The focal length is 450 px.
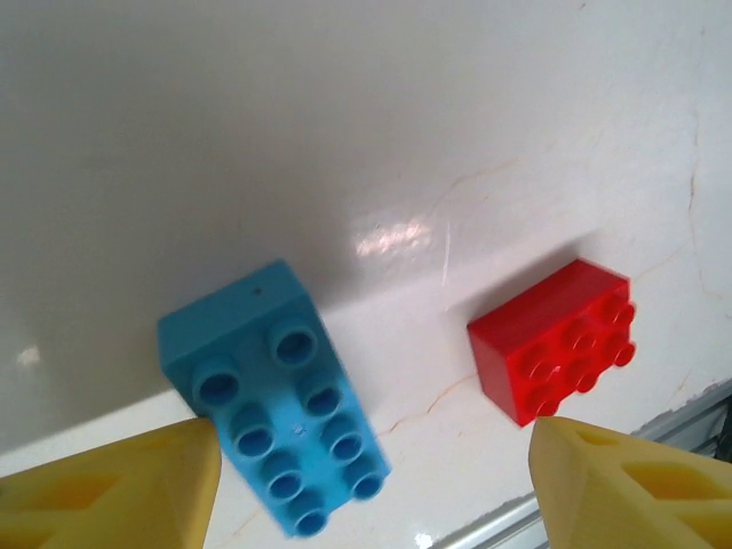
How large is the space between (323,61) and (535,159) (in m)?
0.067

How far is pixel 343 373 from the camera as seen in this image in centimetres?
10.1

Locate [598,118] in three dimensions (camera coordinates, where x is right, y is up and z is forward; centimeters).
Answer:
(6.8, 4.6, 13.1)

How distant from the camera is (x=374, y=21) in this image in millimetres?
94

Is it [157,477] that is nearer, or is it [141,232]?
[157,477]

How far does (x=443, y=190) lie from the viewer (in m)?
0.117

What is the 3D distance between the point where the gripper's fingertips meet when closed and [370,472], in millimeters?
23

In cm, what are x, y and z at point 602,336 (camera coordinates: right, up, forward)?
(7.2, -1.9, 13.7)

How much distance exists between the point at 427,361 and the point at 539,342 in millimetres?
33

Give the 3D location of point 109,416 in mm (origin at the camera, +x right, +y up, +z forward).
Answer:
(-59, -33, 102)

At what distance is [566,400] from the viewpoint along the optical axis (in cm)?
17.9

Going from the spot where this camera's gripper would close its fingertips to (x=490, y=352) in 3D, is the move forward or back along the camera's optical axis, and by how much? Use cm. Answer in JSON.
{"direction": "forward", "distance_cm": 3.9}

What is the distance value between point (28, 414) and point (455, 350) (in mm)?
111

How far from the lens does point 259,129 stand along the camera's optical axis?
0.304 ft

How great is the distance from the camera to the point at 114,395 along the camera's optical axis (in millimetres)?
101

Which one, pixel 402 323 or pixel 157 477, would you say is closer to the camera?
pixel 157 477

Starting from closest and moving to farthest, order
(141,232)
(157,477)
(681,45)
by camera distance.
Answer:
(157,477) < (141,232) < (681,45)

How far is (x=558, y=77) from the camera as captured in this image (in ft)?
0.391

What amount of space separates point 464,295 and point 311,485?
0.067m

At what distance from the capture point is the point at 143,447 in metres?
0.078

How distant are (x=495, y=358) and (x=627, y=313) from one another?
4.4 cm

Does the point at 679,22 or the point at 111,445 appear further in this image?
the point at 679,22

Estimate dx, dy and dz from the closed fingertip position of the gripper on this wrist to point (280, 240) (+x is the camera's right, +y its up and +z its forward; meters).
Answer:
(-0.021, 0.042, 0.010)

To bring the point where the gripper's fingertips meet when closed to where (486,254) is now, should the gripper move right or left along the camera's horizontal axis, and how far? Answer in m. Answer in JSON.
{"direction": "right", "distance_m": 0.034}

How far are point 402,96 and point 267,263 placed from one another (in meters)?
0.049

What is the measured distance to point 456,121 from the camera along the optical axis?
11.1 cm

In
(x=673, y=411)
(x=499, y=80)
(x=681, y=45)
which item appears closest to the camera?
(x=499, y=80)
